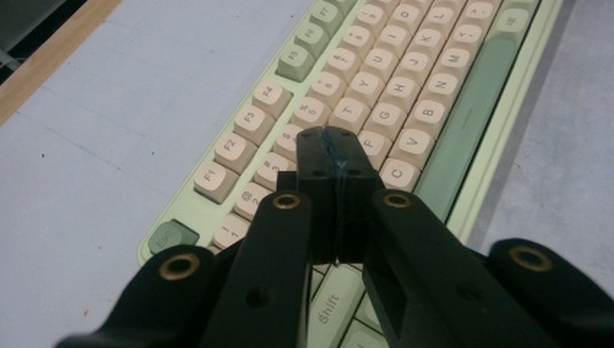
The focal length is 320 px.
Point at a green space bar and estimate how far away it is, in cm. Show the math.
Position in the image: (442, 177)
Edge pixels: (450, 116), (483, 131)
Span in the image = √((483 − 450)² + (131 − 116)²) = 36 px
Physical span ≈ 1.7 cm
Depth = focal length × physical span / span in the image = 320 × 1.7 / 36 = 15.1 cm
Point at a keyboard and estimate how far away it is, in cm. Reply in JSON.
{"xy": [407, 71], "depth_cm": 17.2}
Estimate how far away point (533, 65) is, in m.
0.168
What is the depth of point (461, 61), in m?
0.167
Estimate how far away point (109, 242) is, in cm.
20.4
